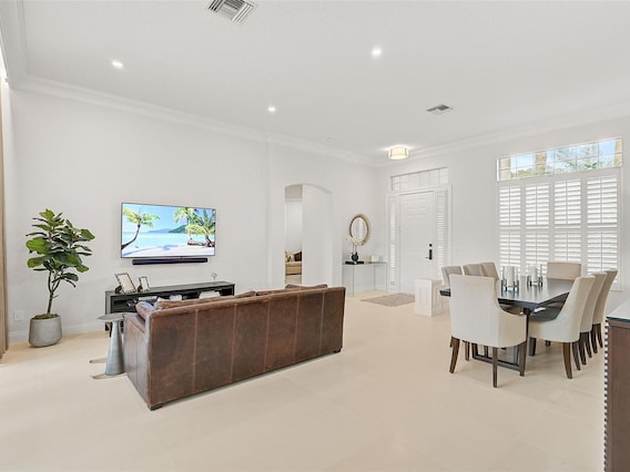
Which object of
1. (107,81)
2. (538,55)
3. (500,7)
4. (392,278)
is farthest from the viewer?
(392,278)

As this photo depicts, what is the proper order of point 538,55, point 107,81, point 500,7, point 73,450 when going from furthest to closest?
point 107,81 > point 538,55 > point 500,7 > point 73,450

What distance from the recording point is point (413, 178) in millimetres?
8034

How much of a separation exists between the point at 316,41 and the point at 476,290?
282 centimetres

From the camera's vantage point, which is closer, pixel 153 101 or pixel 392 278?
pixel 153 101

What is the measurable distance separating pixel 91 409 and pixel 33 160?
3.38 meters

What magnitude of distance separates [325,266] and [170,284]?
356cm

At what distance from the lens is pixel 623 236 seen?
5.08m

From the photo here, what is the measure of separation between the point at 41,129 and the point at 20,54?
1041mm

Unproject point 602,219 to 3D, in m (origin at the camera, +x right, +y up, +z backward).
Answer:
(4.36, 0.24, -5.30)

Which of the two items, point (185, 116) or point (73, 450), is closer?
point (73, 450)

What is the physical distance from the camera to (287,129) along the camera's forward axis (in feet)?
20.7

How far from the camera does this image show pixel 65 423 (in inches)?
97.2

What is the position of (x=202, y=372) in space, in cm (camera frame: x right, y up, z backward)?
(-91, -111, -289)

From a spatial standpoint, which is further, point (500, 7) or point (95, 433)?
point (500, 7)

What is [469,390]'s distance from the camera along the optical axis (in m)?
2.99

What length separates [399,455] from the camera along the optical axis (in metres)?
2.09

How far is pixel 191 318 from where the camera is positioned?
2778mm

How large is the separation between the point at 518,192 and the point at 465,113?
190cm

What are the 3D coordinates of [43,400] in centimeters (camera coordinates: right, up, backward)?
(-214, -130, -282)

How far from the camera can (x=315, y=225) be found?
8282 mm

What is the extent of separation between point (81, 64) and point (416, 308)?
18.8 ft

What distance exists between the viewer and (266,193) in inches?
261
